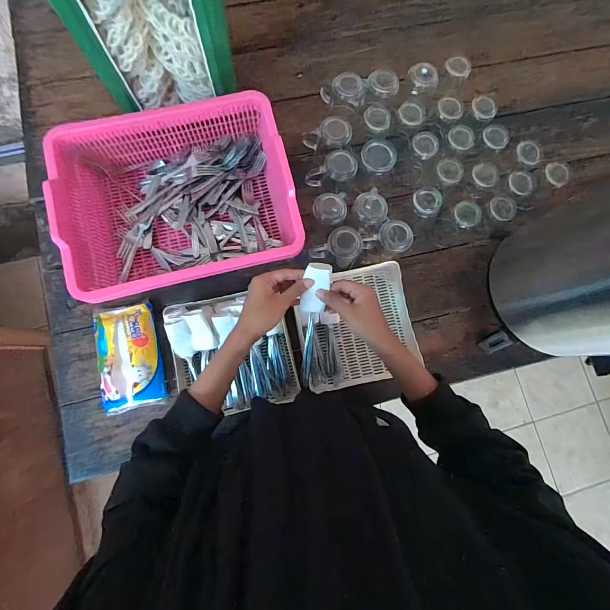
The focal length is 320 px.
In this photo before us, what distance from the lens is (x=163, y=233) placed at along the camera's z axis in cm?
62.8

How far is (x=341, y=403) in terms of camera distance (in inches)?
19.65

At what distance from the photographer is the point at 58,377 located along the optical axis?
1.961ft

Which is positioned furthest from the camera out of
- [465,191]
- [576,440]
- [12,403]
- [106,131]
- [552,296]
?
[576,440]

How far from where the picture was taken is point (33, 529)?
2.872 ft

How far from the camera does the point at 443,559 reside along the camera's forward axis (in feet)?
1.240

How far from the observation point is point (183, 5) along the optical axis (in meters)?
0.504

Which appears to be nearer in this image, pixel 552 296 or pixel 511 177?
pixel 552 296

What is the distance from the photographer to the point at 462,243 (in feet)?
2.198

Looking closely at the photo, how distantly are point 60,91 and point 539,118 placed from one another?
105.9cm

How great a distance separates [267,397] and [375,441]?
0.215 metres

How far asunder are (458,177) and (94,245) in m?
0.682

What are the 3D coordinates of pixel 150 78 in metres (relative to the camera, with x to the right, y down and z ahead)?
(-0.276, -0.405, 0.578)

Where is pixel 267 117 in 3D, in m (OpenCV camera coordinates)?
(-0.067, -0.331, 0.570)

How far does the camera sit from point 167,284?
549mm

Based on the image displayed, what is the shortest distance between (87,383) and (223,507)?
0.372 m

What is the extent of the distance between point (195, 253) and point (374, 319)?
369mm

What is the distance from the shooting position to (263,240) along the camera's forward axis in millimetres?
625

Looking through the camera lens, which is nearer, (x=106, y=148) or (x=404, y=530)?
(x=404, y=530)

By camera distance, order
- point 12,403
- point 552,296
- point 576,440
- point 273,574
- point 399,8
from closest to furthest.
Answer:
point 273,574
point 552,296
point 399,8
point 12,403
point 576,440

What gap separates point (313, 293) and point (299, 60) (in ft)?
1.984

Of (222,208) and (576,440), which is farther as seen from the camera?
(576,440)

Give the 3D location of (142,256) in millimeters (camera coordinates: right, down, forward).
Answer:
(-310, -93, 618)
